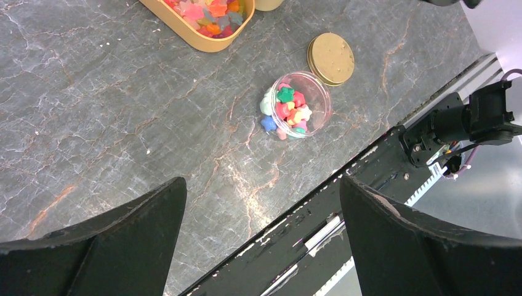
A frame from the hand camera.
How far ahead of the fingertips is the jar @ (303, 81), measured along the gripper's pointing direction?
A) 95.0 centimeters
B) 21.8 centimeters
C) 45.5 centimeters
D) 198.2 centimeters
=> B) 21.8 centimeters
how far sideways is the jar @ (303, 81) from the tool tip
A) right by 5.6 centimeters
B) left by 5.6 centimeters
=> A) right by 5.6 centimeters
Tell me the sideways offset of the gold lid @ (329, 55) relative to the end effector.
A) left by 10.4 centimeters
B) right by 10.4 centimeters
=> B) right by 10.4 centimeters
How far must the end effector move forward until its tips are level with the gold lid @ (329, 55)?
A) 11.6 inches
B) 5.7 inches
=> A) 11.6 inches
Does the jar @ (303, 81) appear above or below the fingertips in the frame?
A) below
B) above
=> B) above
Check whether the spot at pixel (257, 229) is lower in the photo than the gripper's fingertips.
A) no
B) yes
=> B) yes
